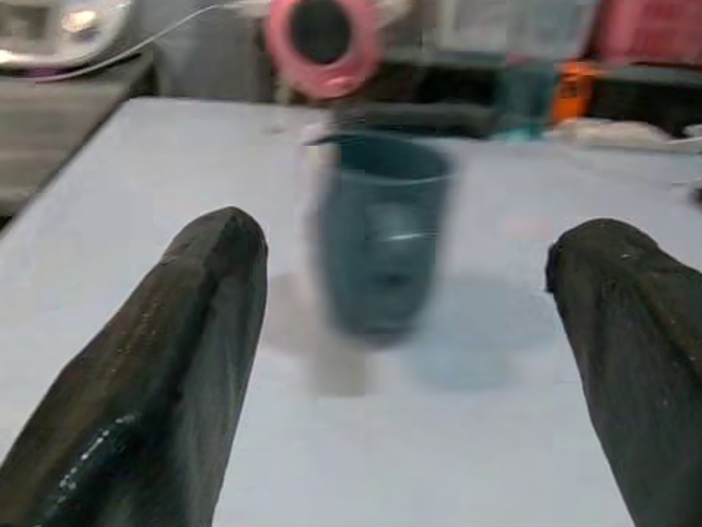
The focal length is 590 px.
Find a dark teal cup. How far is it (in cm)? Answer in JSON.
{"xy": [381, 228], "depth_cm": 26.2}
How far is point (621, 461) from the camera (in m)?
0.08
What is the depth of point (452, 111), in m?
0.72
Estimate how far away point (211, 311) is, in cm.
7.0
